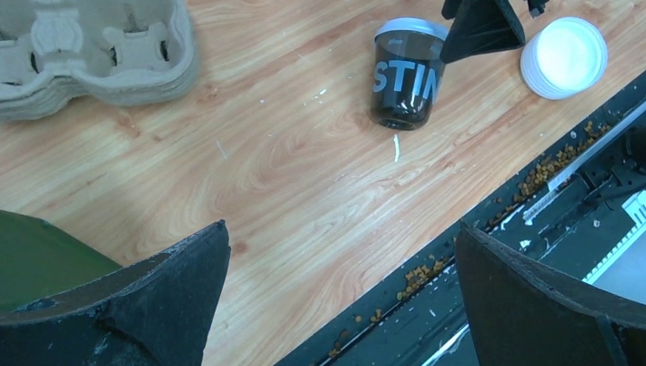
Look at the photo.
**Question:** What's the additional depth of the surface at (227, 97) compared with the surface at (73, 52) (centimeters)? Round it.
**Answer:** By about 10 cm.

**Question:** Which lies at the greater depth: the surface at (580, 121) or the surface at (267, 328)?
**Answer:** My answer is the surface at (580, 121).

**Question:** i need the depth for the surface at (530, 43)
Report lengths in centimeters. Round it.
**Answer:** Close to 49 cm.

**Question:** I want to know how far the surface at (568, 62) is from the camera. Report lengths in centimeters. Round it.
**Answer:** Around 47 cm.

